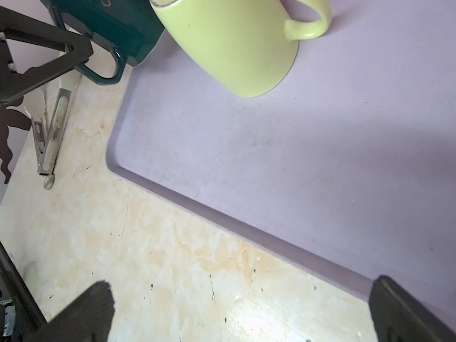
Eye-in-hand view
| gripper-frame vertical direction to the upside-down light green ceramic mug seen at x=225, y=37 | up |
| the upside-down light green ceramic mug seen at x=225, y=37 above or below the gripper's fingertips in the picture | above |
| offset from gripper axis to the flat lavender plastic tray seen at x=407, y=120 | 0.104 m right; 0.024 m up |
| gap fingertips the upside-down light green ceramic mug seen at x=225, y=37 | 0.152 m |
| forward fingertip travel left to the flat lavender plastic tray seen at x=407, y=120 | 0.097 m |
